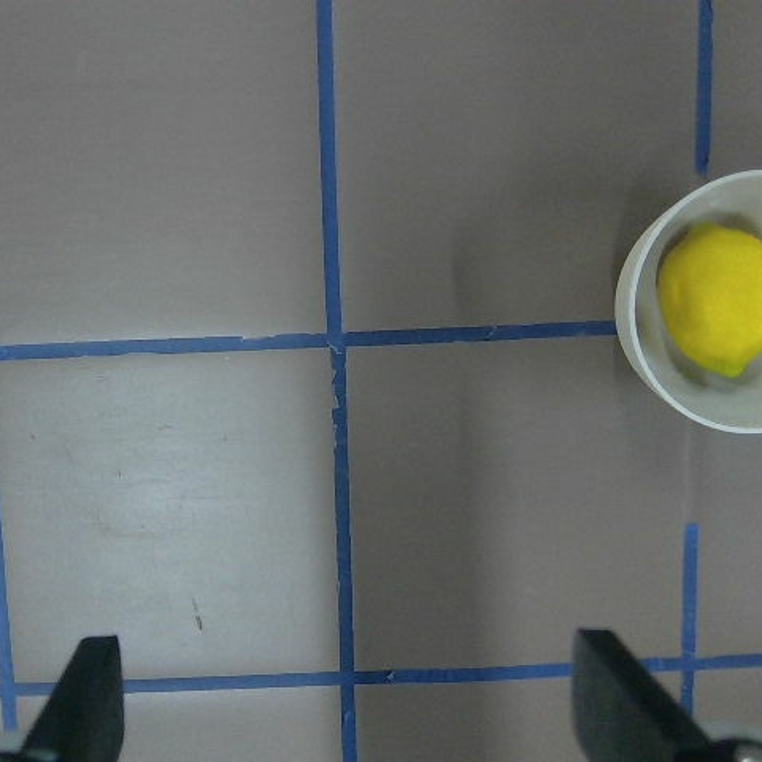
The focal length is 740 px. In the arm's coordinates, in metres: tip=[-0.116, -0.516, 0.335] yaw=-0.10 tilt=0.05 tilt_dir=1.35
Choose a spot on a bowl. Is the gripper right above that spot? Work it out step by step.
Bowl: at (748, 202)
Where the gripper would land: (305, 434)
Error right in the image ≈ 0.272 m
Error up in the image ≈ 0.144 m
Image right, in the arm's axes = (cos(yaw), sin(yaw)) = (cos(-0.10), sin(-0.10)) = (0.995, -0.100)
Image up, in the arm's axes = (-sin(yaw), cos(yaw)) = (0.100, 0.995)
Move = error right × image right + error up × image up = 0.272 × (0.995, -0.100) + 0.144 × (0.100, 0.995) = (0.285, 0.116) m
Goal = tip + move = (-0.116, -0.516) + (0.285, 0.116) = (0.169, -0.400) m
Length of the move = √(0.285² + 0.116²) = 0.308 m
Lined up (within 0.02 m)? 0.308 ≥ 0.02, so no
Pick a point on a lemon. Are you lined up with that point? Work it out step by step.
Lemon: at (719, 278)
Where the gripper would land: (305, 434)
Error right in the image ≈ 0.246 m
Error up in the image ≈ 0.096 m
Image right, in the arm's axes = (cos(yaw), sin(yaw)) = (cos(-0.10), sin(-0.10)) = (0.995, -0.100)
Image up, in the arm's axes = (-sin(yaw), cos(yaw)) = (0.100, 0.995)
Move = error right × image right + error up × image up = 0.246 × (0.995, -0.100) + 0.096 × (0.100, 0.995) = (0.254, 0.071) m
Goal = tip + move = (-0.116, -0.516) + (0.254, 0.071) = (0.138, -0.445) m
Length of the move = √(0.254² + 0.071²) = 0.264 m
Lined up (within 0.02 m)? 0.264 ≥ 0.02, so no
